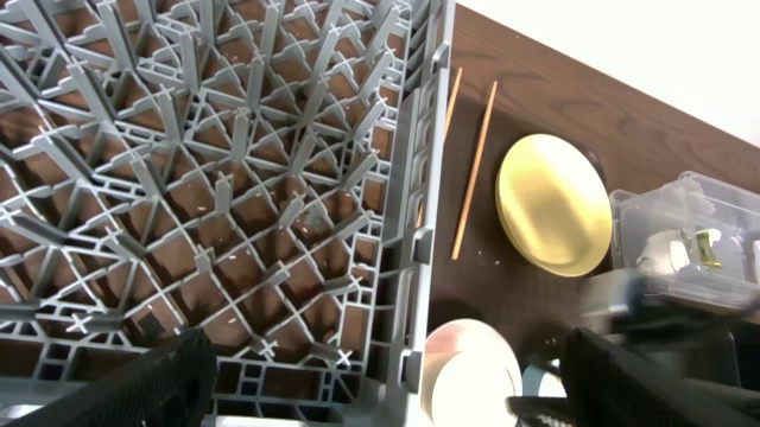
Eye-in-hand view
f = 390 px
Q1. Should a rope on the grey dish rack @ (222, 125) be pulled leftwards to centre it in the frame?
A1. No

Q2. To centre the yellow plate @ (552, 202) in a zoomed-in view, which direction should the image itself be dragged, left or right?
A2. Left

